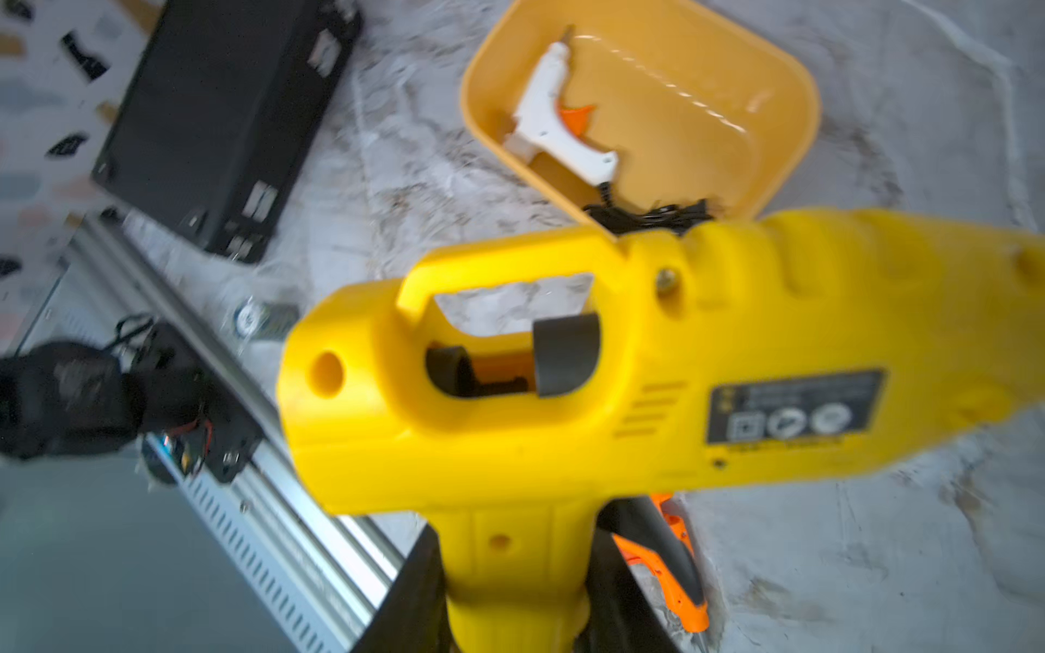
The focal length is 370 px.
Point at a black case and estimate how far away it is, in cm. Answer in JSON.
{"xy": [241, 66], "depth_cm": 36.7}
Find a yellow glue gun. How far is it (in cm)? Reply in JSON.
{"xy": [785, 347], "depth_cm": 4.1}
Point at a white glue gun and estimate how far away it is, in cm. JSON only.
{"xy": [542, 132], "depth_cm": 32.2}
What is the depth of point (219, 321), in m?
0.423
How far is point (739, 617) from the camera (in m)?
0.274
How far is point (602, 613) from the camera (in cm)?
6.6
